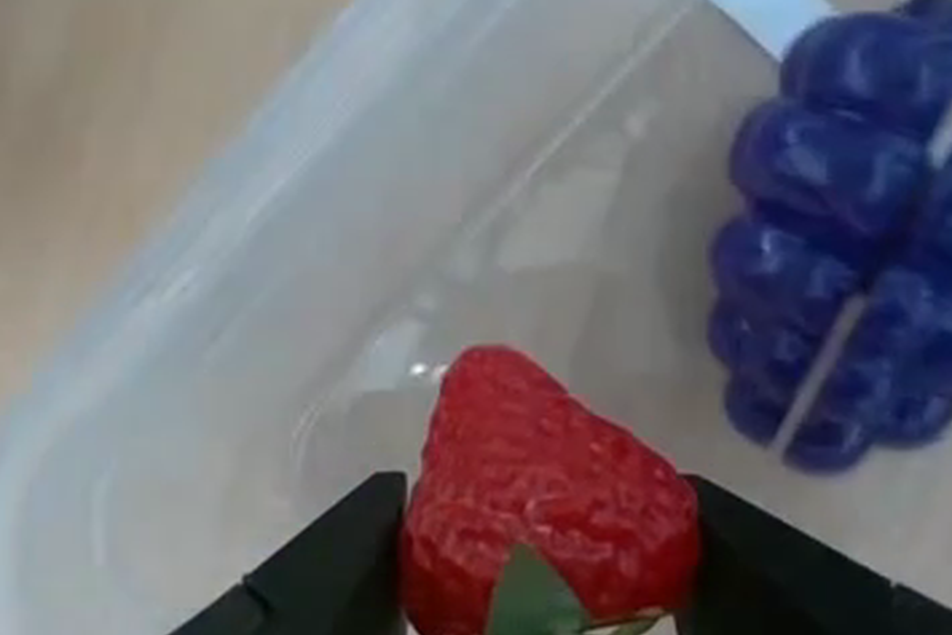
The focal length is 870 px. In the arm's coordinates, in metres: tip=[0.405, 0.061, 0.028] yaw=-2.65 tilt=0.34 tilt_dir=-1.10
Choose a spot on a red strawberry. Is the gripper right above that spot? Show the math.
Red strawberry: at (540, 502)
Spot straight below the gripper: (548, 520)
Error right in the image ≈ -0.003 m
Error up in the image ≈ 0.006 m
Image right, in the arm's axes = (cos(yaw), sin(yaw)) = (cos(-2.65), sin(-2.65)) = (-0.882, -0.472)
Image up, in the arm's axes = (-sin(yaw), cos(yaw)) = (0.472, -0.882)
Move = error right × image right + error up × image up = -0.003 × (-0.882, -0.472) + 0.006 × (0.472, -0.882) = (0.005, -0.004) m
Goal = tip + move = (0.405, 0.061) + (0.005, -0.004) = (0.410, 0.057) m
Distance to move = √(0.005² + (-0.004)²) = 0.006 m
Lined up (within 0.02 m)? 0.006 < 0.02, so yes
